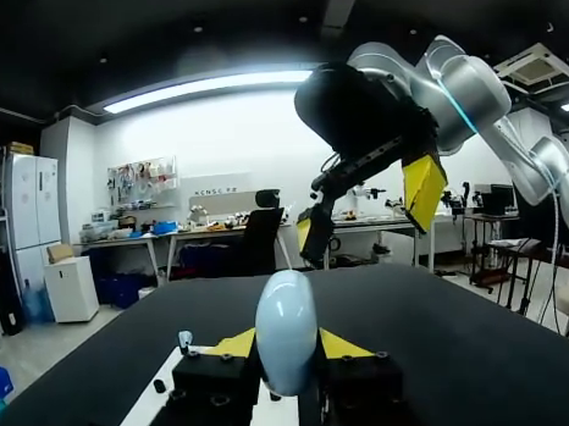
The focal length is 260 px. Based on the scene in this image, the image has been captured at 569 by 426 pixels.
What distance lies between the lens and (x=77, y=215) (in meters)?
2.67

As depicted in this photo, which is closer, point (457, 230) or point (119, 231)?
point (119, 231)

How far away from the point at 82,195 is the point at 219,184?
2063 mm

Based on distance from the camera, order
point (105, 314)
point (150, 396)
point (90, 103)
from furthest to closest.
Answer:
point (90, 103), point (105, 314), point (150, 396)

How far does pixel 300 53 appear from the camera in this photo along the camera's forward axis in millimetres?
2645

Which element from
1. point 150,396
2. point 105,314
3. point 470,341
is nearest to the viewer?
point 150,396

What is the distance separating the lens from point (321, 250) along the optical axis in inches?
7.91

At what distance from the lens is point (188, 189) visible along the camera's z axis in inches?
120.46

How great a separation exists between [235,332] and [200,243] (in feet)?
8.33

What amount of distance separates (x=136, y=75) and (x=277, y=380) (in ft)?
12.04

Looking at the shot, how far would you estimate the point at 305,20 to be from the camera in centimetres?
241.4

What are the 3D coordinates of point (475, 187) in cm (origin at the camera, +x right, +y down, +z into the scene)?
(283.2, -44.7, 306.4)

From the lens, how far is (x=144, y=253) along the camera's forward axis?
2.89 meters

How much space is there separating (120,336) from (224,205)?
9.068 ft

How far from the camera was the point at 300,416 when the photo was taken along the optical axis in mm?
172

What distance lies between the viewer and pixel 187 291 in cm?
56.4

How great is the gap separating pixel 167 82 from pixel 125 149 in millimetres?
1160

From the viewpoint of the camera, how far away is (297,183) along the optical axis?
3068 millimetres

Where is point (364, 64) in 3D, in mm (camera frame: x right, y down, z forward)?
(96, -186, 269)

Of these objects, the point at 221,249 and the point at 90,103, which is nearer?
the point at 221,249

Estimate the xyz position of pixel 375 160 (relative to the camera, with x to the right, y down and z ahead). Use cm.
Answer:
(7.8, -4.7, 21.1)

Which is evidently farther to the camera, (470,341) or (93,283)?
(93,283)

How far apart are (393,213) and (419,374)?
245.0cm
